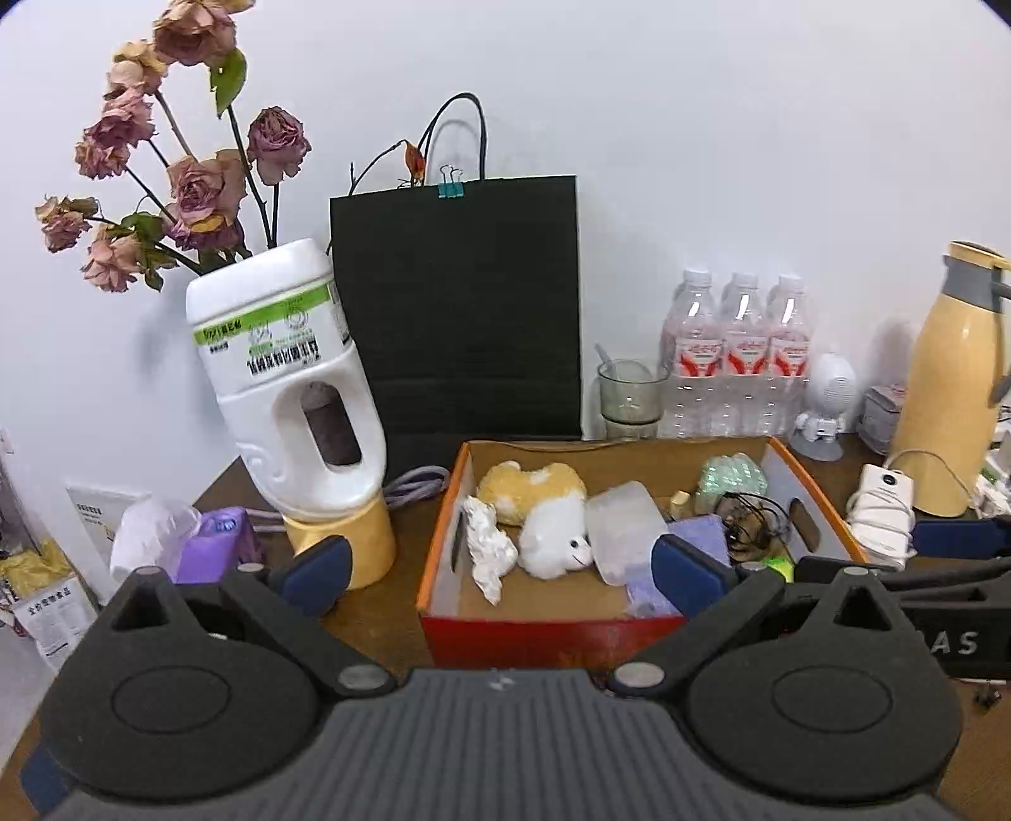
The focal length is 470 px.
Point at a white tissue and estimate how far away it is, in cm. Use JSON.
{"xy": [493, 551], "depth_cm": 37.3}
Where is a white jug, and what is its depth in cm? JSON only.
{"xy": [268, 323], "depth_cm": 28.5}
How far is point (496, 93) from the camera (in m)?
0.438
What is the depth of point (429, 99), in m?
0.445
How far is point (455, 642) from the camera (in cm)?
28.3
